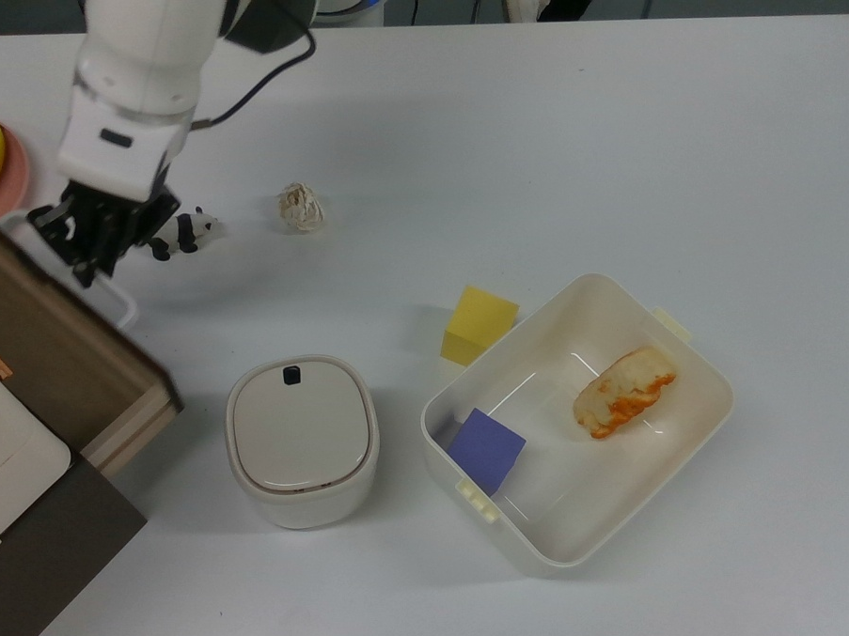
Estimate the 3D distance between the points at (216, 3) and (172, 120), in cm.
9.4
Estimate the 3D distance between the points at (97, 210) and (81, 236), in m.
0.046
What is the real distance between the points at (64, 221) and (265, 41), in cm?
21.7
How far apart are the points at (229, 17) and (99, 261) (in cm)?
26.7
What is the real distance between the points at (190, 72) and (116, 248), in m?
0.224
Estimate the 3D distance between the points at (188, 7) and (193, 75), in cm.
6.0
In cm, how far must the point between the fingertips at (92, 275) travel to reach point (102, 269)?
1.1
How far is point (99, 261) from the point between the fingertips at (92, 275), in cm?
1.5
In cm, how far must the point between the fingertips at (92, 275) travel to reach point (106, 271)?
1.7
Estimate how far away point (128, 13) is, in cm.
52.5
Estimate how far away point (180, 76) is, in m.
0.570
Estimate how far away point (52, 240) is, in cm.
67.3
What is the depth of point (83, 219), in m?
0.679
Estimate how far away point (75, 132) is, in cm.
57.5
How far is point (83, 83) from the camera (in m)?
0.581
